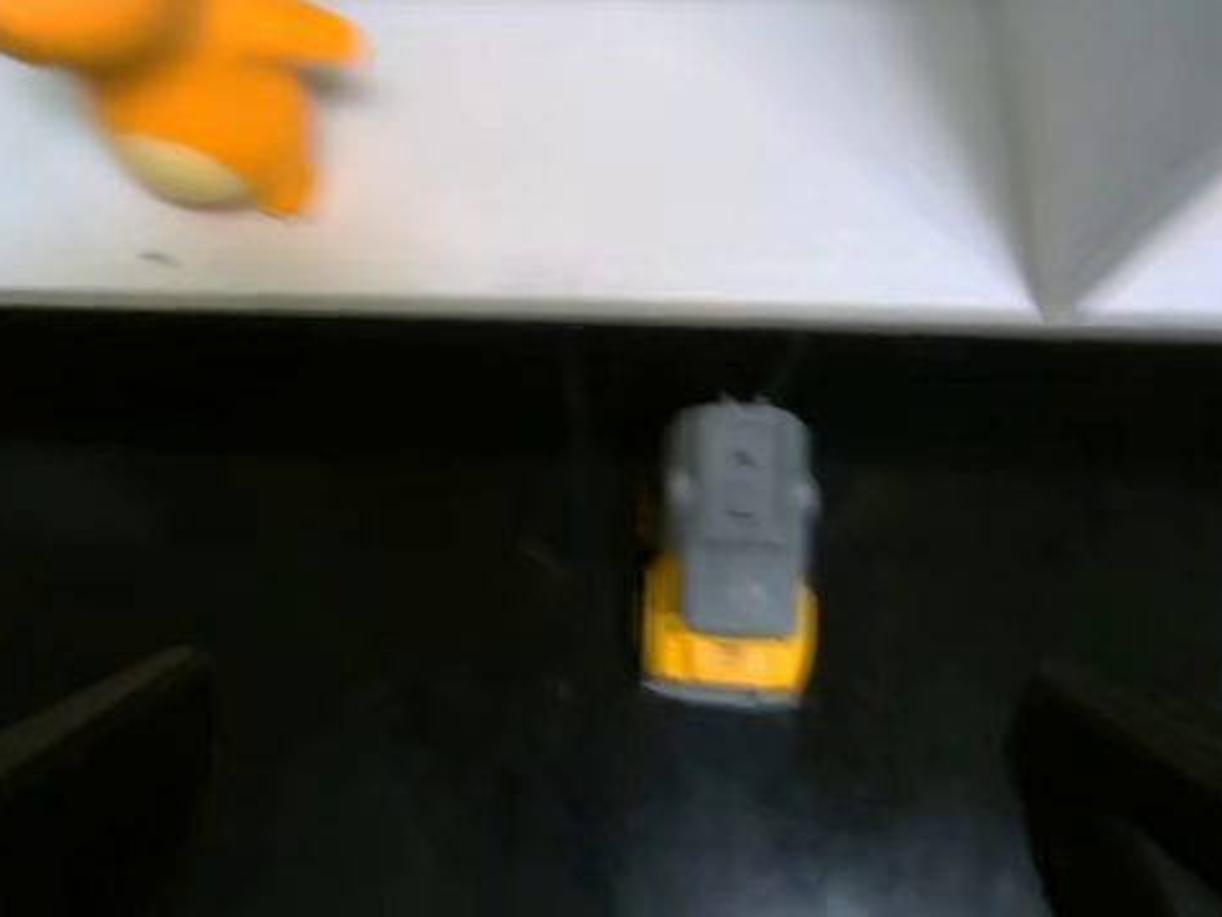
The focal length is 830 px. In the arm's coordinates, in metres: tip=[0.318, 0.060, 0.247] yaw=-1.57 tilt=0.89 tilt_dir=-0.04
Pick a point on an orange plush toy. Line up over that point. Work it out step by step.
Orange plush toy: pixel (184, 62)
Going straight down, the gripper lands at: (565, 809)
Gap right in the picture ≈ -0.114 m
Gap up in the picture ≈ 0.183 m
Picture right, in the arm's axes = (cos(yaw), sin(yaw)) = (cos(-1.57), sin(-1.57)) = (0.001, -1.000)
Picture up, in the arm's axes = (-sin(yaw), cos(yaw)) = (1.000, 0.001)
Move = gap right × picture right + gap up × picture up = -0.114 × (0.001, -1.000) + 0.183 × (1.000, 0.001) = (0.183, 0.114) m
Goal = tip + move = (0.318, 0.060) + (0.183, 0.114) = (0.501, 0.174) m
Distance to move = √(0.183² + 0.114²) = 0.216 m
Lined up to begin with (within 0.02 m)? 0.216 ≥ 0.02, so no
